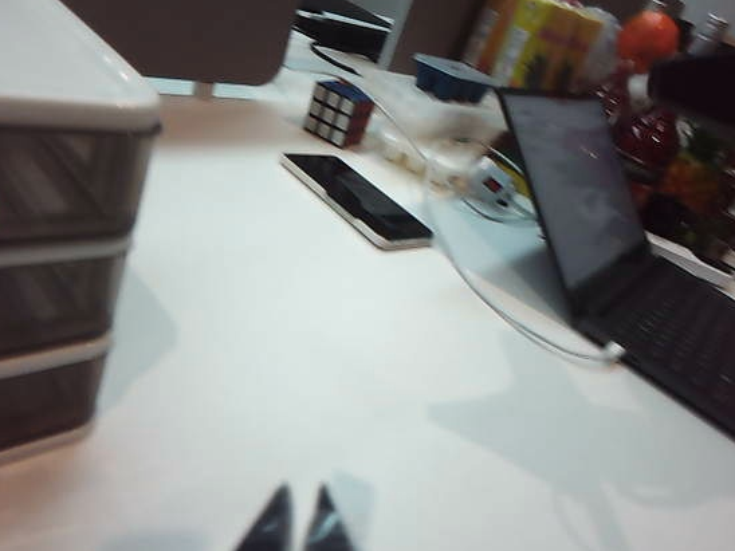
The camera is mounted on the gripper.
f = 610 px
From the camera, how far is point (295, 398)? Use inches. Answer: It's about 13.5 in away.
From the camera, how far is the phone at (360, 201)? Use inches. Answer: It's about 22.8 in away.
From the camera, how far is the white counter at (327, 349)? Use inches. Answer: It's about 15.4 in away.
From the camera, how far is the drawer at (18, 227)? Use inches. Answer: It's about 7.7 in away.
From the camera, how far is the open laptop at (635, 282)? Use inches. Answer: It's about 25.6 in away.
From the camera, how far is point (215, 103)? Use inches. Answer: It's about 27.4 in away.
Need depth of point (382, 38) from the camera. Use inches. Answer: The depth is 48.4 in.
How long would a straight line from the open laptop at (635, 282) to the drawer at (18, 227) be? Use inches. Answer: approx 23.8 in
